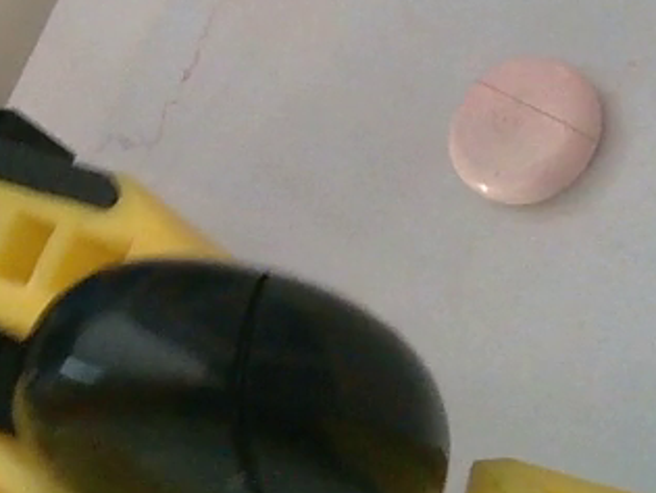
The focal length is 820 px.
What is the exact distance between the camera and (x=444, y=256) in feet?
0.995

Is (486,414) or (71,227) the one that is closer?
(71,227)

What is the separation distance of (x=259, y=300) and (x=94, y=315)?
0.056 ft

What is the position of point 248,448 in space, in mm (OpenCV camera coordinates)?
(-8, 19, 77)

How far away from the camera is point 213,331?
77 millimetres

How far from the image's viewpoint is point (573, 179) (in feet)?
0.888

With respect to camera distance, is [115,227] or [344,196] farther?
[344,196]

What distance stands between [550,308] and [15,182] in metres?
0.196

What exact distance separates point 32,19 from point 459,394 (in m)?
0.506

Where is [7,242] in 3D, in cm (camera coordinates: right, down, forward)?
(-4.7, 0.0, 11.4)

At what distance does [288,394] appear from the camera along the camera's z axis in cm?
7.6

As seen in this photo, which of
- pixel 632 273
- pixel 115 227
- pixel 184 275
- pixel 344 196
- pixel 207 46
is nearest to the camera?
pixel 184 275

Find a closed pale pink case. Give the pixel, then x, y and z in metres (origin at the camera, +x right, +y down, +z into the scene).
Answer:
[527, 130], at (0.062, -0.037, 0.271)

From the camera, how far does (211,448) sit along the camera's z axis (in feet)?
0.255

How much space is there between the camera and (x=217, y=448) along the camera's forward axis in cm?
7.8

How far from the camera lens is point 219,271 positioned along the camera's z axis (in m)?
0.082

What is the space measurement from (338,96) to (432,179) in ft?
0.222

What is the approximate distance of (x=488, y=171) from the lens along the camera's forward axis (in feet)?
0.915
